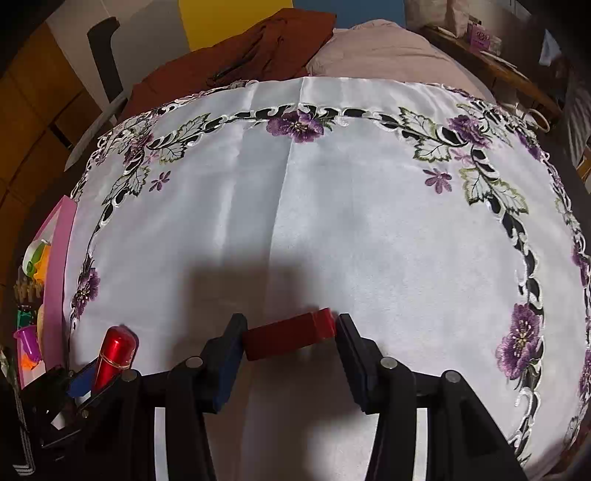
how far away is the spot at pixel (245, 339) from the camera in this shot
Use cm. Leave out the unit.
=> 10.1
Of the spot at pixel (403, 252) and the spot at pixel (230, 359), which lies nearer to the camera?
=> spot at pixel (230, 359)
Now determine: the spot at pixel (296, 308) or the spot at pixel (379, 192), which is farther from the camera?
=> spot at pixel (379, 192)
